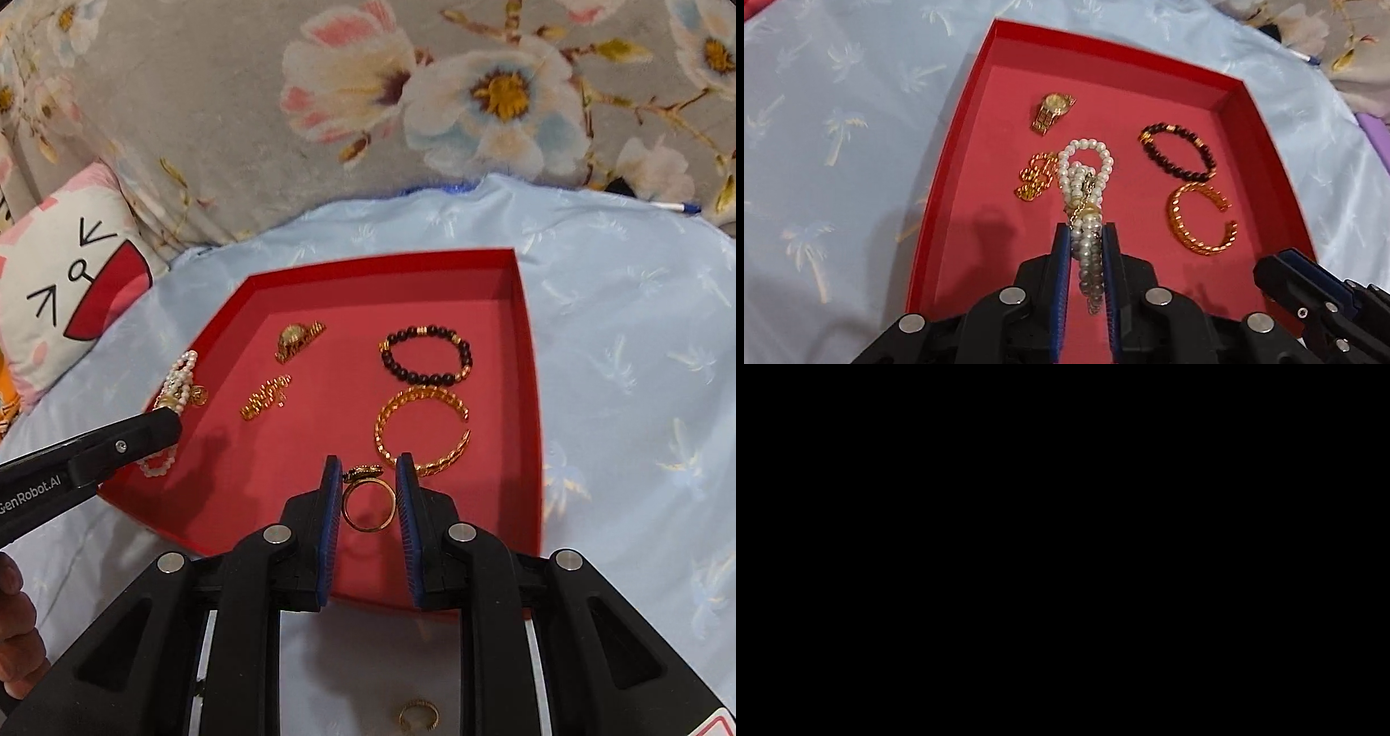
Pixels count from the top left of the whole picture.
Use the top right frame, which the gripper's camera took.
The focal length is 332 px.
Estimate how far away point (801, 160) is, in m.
0.169
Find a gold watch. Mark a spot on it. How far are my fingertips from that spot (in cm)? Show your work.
Where the fingertips would meet: pixel (1084, 232), depth ≈ 13.1 cm
Gold watch: pixel (1050, 112), depth ≈ 24.4 cm
Forward = object depth - fingertip depth = 24.4 - 13.1 = 11.3 cm
Right of the fingertips ≈ -2.5 cm
Down from the fingertips ≈ -6.0 cm
Total distance = √(forward² + right² + down²) = √(11.3² + (-2.5)² + (-6.0)²) = 13.0 cm
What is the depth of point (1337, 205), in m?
0.300
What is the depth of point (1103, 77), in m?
0.297
